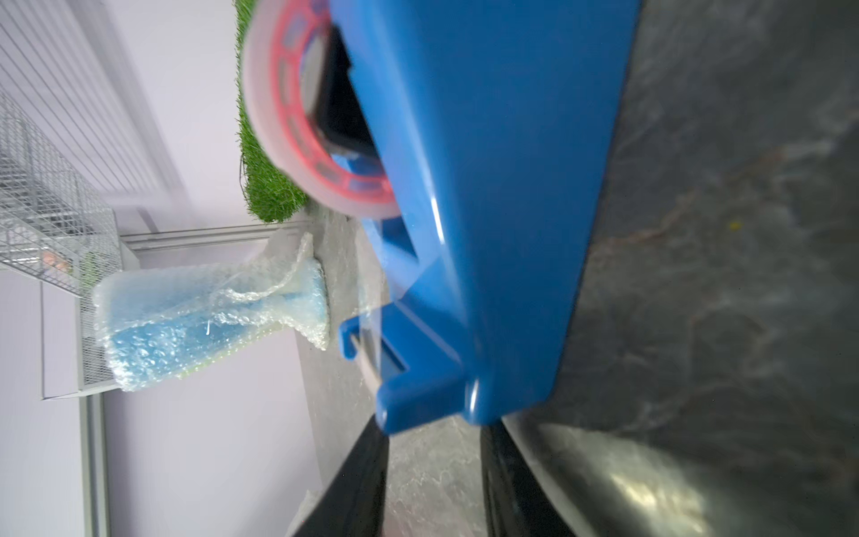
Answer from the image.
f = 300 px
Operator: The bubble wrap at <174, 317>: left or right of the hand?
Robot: Left, no doubt.
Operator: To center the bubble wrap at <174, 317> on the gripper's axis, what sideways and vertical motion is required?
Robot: Go 219 millimeters left and 65 millimeters down.
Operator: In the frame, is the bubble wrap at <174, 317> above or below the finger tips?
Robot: The bubble wrap at <174, 317> appears above the finger tips in the frame.
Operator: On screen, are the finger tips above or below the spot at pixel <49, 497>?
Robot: The finger tips appear above the spot at pixel <49, 497> in the image.
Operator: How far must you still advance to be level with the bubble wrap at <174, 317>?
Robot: Roughly 143 millimeters.
